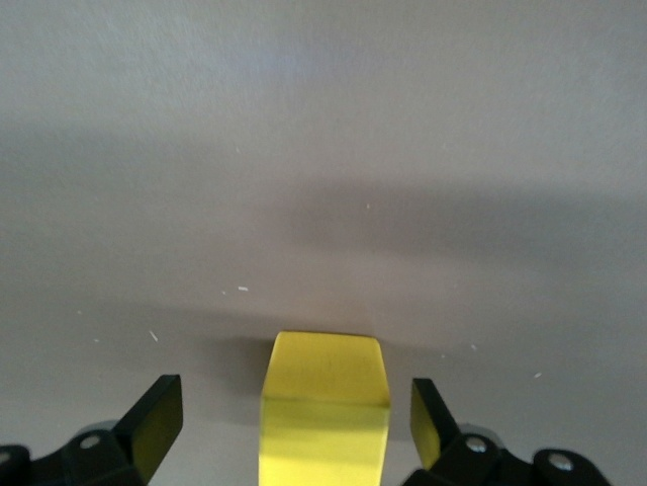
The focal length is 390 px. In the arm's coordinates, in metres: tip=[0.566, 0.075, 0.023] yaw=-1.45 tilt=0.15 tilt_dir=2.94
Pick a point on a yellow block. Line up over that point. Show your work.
Yellow block: pixel (326, 408)
Spot straight below the gripper: (300, 387)
Error right in the image ≈ 0.012 m
Error up in the image ≈ 0.005 m (measured in the arm's xy plane; from this camera angle, the point appears below the landing spot)
Image right, in the arm's axes = (cos(yaw), sin(yaw)) = (cos(-1.45), sin(-1.45)) = (0.121, -0.993)
Image up, in the arm's axes = (-sin(yaw), cos(yaw)) = (0.993, 0.121)
Move = error right × image right + error up × image up = 0.012 × (0.121, -0.993) + 0.005 × (0.993, 0.121) = (0.006, -0.011) m
Target = tip + move = (0.566, 0.075) + (0.006, -0.011) = (0.572, 0.064) m
Length of the move = √(0.006² + (-0.011)²) = 0.013 m
Already lined up (within 0.02 m)? 0.013 < 0.02, so yes
